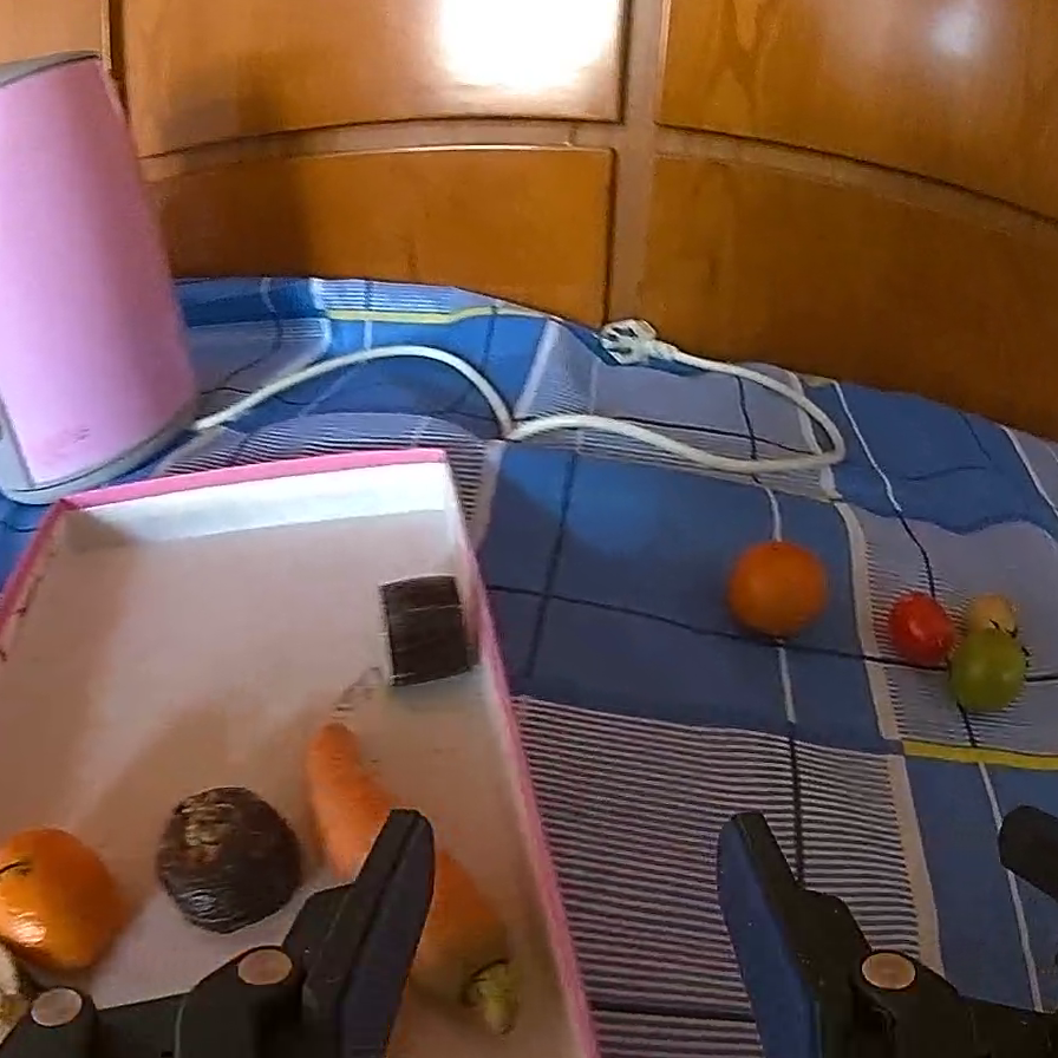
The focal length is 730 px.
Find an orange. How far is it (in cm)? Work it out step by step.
Pixel: (776, 587)
Edges: (756, 635), (801, 545)
Size in the image = √((801 - 756)² + (635 - 545)²) = 101 px
True size ≈ 3.9 cm
Distance from the camera = focal length × true size / size in the image = 730 × 3.9 / 101 = 28.2 cm
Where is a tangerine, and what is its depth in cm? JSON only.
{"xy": [49, 896], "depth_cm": 13.9}
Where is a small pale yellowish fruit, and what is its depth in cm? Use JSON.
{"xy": [993, 614], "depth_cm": 27.3}
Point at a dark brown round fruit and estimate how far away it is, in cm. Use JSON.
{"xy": [226, 855], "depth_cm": 16.4}
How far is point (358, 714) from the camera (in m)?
0.230
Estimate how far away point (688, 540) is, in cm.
30.7
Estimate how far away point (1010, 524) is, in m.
0.340
